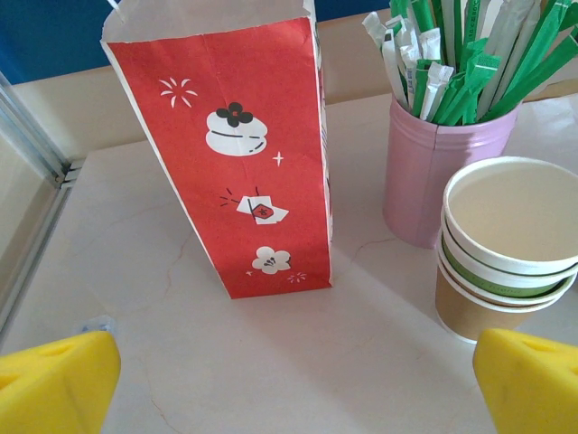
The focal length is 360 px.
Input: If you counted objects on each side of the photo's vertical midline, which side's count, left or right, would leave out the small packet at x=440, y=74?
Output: left
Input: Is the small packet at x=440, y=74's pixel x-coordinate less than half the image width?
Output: no
